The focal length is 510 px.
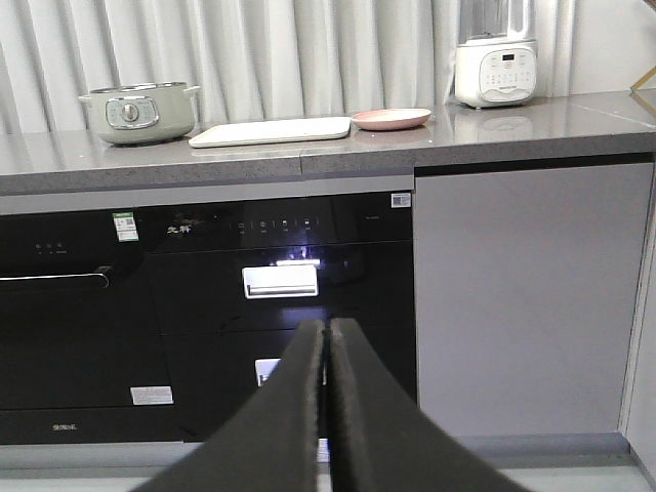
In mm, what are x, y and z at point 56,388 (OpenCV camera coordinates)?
(-663, 390, 1259)

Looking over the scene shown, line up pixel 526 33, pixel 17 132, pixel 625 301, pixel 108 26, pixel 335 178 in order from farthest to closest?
pixel 17 132 → pixel 108 26 → pixel 526 33 → pixel 625 301 → pixel 335 178

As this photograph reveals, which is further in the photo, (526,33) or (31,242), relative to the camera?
(526,33)

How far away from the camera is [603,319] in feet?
3.741

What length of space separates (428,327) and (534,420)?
0.377 meters

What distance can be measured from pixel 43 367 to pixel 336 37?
1202mm

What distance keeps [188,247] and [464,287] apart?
61.5cm

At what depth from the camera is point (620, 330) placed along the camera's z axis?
115.0 centimetres

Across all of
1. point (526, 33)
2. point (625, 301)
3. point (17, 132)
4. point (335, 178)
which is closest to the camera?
point (335, 178)

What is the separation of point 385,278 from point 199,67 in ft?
3.124

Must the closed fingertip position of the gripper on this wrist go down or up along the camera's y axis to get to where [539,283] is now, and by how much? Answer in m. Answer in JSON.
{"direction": "down", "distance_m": 0.086}

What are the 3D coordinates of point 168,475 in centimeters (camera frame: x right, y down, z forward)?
(-1.9, 2.9, 6.1)

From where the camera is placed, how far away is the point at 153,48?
160.8cm

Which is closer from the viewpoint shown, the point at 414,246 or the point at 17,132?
the point at 414,246

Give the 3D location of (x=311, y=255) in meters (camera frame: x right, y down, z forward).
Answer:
(-0.035, 0.056, 1.114)

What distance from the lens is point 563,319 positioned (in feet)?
3.760

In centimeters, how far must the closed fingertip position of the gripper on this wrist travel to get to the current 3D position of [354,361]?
2.9

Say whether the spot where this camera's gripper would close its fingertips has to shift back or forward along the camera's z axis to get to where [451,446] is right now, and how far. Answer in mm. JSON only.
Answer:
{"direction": "back", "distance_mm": 53}

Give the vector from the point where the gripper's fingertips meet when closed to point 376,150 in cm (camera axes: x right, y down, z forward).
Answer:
(10.0, -19.2, 90.5)

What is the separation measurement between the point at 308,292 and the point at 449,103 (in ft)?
2.579

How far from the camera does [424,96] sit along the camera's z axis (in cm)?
159.5

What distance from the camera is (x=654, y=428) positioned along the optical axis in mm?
1141

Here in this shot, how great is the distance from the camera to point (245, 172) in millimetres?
1048

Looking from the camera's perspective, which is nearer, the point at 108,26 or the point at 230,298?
the point at 230,298

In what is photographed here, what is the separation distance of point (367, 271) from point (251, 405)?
41.50 inches

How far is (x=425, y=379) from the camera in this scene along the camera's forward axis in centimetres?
121.6

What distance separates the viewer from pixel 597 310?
3.723 ft
